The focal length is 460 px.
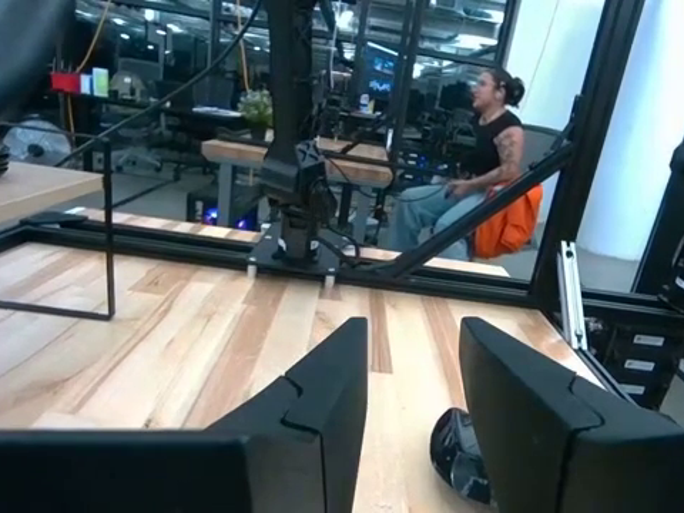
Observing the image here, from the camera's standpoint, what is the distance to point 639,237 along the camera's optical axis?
10.281 feet

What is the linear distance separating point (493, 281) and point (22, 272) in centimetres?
62.3

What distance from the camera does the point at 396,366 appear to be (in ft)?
1.55

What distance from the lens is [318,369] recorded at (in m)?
0.08

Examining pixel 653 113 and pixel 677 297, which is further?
pixel 653 113

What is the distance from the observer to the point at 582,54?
10.895 ft

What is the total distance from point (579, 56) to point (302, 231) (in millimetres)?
3557

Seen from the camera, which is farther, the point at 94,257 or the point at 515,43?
the point at 515,43

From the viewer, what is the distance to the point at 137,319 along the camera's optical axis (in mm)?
501

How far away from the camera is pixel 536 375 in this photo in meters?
0.07

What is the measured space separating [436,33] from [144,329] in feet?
12.52

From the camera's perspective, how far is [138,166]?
4.57 m

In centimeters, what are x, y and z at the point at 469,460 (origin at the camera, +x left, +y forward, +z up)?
(-8.9, 31.3, -14.2)

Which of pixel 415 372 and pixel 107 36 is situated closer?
pixel 415 372

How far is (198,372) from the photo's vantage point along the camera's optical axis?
424 millimetres

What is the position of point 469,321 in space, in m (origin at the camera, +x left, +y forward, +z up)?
(-0.029, 0.102, -0.015)

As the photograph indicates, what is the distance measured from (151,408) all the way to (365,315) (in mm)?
278

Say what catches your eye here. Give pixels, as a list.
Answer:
- person [488, 150]
